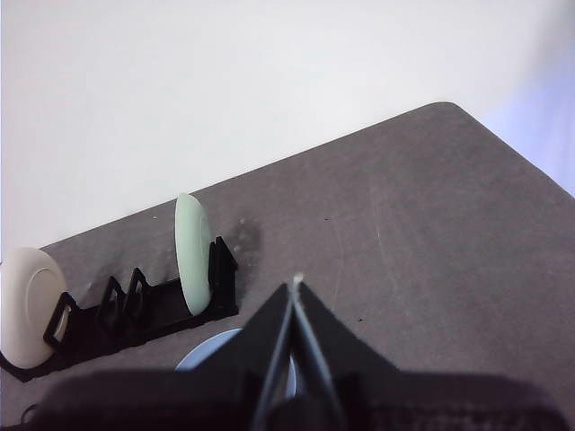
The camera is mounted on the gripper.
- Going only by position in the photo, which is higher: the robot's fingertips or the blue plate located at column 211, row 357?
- The robot's fingertips
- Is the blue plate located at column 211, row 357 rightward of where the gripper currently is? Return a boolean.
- False
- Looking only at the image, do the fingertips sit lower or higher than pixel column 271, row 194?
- Lower
